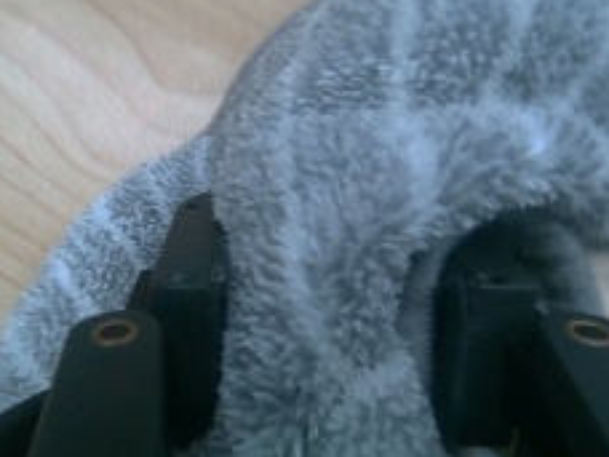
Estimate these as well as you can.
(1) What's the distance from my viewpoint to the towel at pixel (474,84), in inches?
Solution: around 3.4 in
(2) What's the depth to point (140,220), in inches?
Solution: around 4.1 in
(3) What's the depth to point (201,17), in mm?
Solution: around 150 mm
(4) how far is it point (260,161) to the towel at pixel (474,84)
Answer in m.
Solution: around 0.033 m
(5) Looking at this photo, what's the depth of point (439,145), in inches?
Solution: around 3.2 in
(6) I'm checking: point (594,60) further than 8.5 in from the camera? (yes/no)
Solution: no
